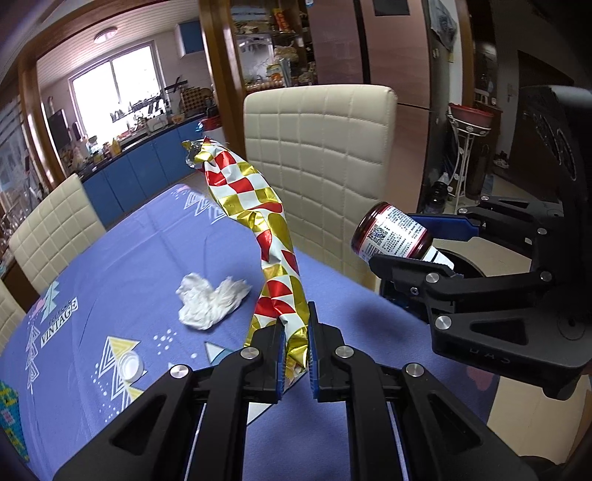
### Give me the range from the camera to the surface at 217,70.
1337 millimetres.

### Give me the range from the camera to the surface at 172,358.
212 millimetres.

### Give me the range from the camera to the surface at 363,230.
141 millimetres.

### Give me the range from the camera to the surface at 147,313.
261 millimetres.

